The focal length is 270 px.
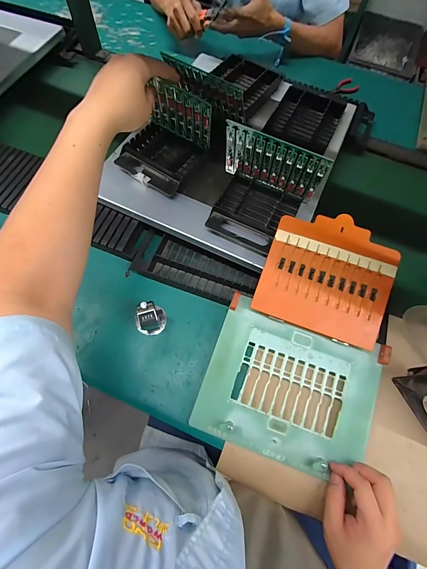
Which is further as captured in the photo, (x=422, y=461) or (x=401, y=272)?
(x=401, y=272)

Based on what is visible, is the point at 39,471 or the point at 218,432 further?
the point at 218,432

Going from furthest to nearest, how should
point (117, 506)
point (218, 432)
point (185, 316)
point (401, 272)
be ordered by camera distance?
point (401, 272) > point (185, 316) > point (218, 432) > point (117, 506)

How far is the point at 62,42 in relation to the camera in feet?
2.377

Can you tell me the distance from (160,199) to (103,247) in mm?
141

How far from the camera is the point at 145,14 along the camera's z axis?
85.0 centimetres

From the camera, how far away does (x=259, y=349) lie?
43.5cm

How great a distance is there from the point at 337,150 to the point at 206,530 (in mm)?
667

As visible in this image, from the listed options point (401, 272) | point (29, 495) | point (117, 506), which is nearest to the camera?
point (29, 495)

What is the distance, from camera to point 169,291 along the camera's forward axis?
493 millimetres

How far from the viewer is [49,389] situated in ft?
0.702

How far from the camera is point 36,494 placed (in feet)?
0.523

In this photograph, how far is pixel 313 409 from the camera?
16.27 inches

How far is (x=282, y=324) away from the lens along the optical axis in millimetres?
440

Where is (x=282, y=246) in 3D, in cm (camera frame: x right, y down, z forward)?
(11.3, -6.2, 43.9)

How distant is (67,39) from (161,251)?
70.7 centimetres

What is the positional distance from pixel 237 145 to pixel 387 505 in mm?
543

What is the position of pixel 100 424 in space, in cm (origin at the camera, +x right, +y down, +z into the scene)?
(-45.6, 56.8, 107.7)

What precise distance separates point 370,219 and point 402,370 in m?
0.334

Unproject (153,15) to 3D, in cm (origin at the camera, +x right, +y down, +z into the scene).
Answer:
(-19.1, -85.9, 84.9)

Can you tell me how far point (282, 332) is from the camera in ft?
1.439

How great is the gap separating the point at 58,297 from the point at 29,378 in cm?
11.2

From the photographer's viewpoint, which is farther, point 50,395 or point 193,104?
point 193,104
